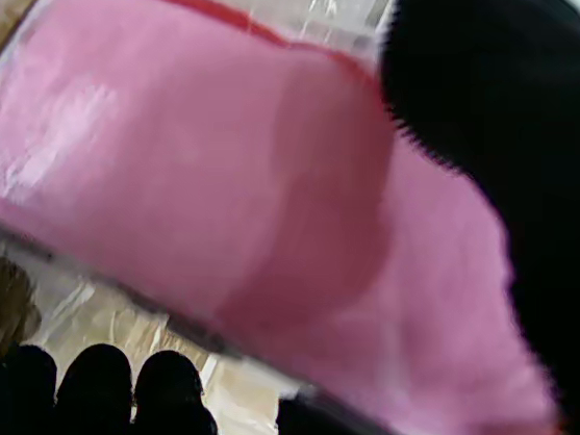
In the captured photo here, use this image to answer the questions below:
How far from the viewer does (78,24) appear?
9.7 cm

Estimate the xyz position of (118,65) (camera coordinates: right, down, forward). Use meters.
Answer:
(-0.030, -0.027, 0.095)

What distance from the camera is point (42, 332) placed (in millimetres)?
160

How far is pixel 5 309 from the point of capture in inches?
5.35

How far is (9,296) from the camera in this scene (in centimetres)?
13.6

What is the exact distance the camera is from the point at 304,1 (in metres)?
0.29

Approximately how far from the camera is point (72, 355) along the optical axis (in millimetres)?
188

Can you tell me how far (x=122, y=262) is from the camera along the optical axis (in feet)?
0.31

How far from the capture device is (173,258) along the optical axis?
0.311ft

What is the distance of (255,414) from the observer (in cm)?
52.9

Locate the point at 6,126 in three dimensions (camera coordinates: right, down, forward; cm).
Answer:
(-4.9, -1.6, 9.2)
